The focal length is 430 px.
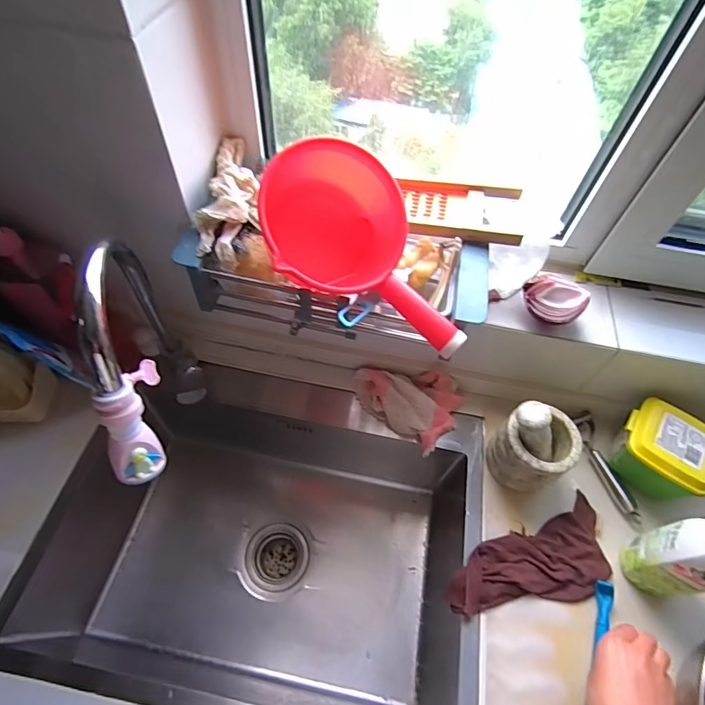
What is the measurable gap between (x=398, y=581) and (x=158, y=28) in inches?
33.08

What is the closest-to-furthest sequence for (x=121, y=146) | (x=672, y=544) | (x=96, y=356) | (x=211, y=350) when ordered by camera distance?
(x=96, y=356) < (x=672, y=544) < (x=211, y=350) < (x=121, y=146)

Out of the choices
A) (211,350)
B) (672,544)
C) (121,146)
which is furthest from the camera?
(121,146)

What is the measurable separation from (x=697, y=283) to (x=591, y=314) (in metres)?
0.159

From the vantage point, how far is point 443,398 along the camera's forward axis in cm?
71.3

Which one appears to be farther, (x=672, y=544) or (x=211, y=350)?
(x=211, y=350)

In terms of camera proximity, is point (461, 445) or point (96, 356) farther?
point (461, 445)

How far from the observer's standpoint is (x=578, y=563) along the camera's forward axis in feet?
1.960

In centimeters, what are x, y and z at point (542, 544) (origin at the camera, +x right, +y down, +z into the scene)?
(27.0, 27.2, 60.9)

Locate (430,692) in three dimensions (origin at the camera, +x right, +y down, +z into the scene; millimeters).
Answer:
(117, 507, 641)

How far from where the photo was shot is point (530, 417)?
563mm

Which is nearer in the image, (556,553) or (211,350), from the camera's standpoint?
(556,553)

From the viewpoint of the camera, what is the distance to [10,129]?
81.9cm

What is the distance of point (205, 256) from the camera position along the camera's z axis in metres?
0.527

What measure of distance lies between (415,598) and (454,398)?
13.92 inches

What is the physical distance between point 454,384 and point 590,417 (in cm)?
23.3

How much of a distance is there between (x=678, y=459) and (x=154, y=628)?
85.3cm

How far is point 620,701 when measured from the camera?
1.384 feet

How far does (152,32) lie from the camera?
0.413 meters

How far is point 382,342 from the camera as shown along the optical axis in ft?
2.459

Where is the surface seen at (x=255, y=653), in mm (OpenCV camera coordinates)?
(-157, 485, 690)

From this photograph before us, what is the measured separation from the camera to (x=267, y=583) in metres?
0.742

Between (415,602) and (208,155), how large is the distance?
773 millimetres
